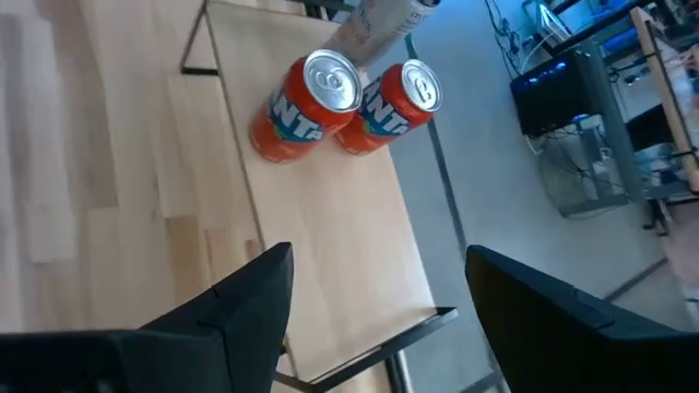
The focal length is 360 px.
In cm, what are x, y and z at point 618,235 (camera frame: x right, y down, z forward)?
(246.9, 36.5, 328.8)

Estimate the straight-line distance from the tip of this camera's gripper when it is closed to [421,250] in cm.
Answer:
178.9

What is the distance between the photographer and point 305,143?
1.036 feet

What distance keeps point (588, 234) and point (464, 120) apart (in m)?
1.61

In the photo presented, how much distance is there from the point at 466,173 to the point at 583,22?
2.43 m

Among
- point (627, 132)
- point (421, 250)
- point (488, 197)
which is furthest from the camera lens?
point (627, 132)

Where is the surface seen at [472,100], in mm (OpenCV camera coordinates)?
(809, -661, 2444)

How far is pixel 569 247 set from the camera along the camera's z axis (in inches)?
107.66

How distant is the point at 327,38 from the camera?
45.4 cm

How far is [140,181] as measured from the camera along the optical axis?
1.395 ft

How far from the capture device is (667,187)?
2384 mm

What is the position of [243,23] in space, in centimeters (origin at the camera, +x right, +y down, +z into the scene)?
(-12.4, -19.1, 38.8)

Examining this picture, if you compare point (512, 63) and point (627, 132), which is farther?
point (512, 63)

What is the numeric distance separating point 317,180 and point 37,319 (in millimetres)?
308

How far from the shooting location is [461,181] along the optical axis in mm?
2163

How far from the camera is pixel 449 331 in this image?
1.85 metres

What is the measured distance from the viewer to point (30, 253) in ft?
1.16

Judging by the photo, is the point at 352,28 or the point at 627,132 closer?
the point at 352,28

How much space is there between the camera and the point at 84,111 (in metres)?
0.41

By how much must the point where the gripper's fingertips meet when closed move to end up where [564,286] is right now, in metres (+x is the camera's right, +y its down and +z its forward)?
(0.035, 0.001, -0.033)

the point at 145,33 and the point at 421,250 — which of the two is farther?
the point at 421,250

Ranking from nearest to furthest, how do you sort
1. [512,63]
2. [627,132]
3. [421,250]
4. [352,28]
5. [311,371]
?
1. [311,371]
2. [352,28]
3. [421,250]
4. [627,132]
5. [512,63]

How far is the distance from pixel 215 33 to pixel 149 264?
27.1cm

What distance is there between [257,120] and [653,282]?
4.49m

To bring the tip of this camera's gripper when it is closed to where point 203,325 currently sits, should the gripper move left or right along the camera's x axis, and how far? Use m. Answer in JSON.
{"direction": "left", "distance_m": 0.036}

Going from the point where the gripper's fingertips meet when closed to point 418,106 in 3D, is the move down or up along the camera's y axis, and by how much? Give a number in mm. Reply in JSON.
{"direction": "up", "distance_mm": 103}

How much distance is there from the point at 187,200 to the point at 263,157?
0.16 m
